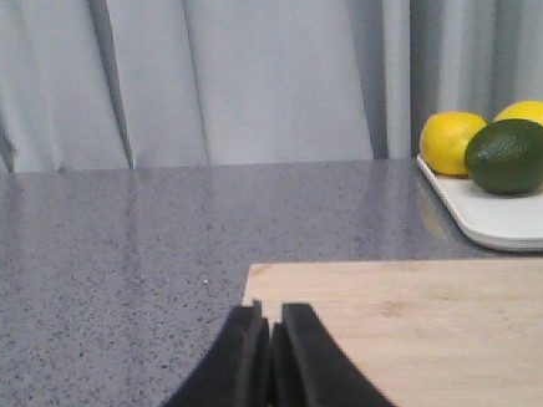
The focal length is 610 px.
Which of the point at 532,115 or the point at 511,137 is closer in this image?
the point at 511,137

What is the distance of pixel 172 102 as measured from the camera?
2.232ft

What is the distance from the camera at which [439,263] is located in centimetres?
37.6

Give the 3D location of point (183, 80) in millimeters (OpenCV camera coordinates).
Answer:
(-97, -136, 672)

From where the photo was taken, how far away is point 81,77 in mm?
668

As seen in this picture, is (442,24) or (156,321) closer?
(156,321)

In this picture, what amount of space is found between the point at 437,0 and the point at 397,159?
179mm

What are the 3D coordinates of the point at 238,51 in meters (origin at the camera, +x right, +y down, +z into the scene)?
(-0.036, -0.167, 0.670)

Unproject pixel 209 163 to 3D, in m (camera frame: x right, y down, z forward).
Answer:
(-0.072, -0.047, 0.712)

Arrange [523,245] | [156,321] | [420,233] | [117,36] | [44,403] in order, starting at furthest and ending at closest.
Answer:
[117,36] → [420,233] → [523,245] → [156,321] → [44,403]

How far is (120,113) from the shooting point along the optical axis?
2.277ft

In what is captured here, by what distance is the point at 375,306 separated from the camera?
32.4 cm

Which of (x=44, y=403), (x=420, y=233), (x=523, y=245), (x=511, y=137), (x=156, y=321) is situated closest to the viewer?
(x=44, y=403)

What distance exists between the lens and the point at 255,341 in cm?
10.2

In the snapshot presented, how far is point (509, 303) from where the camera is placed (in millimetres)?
324

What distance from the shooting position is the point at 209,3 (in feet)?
2.15

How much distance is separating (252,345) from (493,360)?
207 mm

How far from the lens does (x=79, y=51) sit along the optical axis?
25.91 inches

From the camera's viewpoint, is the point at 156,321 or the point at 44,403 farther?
the point at 156,321

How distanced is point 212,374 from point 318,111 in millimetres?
615

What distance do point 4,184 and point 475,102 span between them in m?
0.54

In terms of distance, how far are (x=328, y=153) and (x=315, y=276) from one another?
1.173 feet

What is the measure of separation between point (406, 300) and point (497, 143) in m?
0.24
